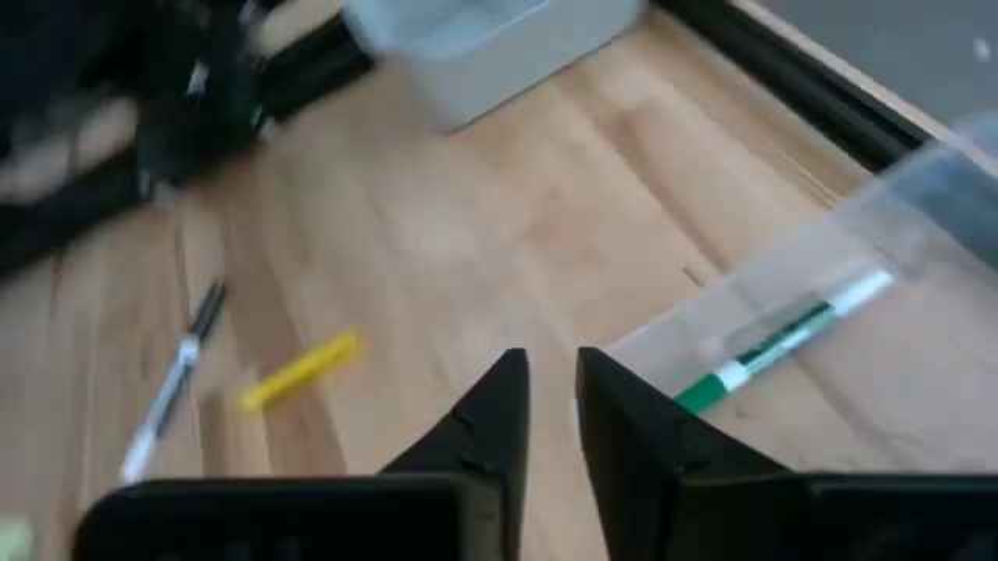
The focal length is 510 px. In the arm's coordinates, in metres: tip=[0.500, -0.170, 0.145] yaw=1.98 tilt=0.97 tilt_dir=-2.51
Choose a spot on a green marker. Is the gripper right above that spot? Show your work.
Green marker: pixel (788, 338)
Spot straight below the gripper: (633, 488)
Offset right in the picture: about 0.076 m
Offset up in the picture: about 0.054 m
Picture right, in the arm's axes = (cos(yaw), sin(yaw)) = (cos(1.98), sin(1.98)) = (-0.398, 0.917)
Picture up, in the arm's axes = (-sin(yaw), cos(yaw)) = (-0.917, -0.398)
Move = offset right * picture right + offset up * picture up = 0.076 * (-0.398, 0.917) + 0.054 * (-0.917, -0.398) = (-0.080, 0.048) m
Goal = tip + move = (0.500, -0.170) + (-0.080, 0.048) = (0.420, -0.122) m
Length of the move = sqrt((-0.080)^2 + 0.048^2) = 0.093 m
Lined up (within 0.02 m)? 0.093 >= 0.02, so no
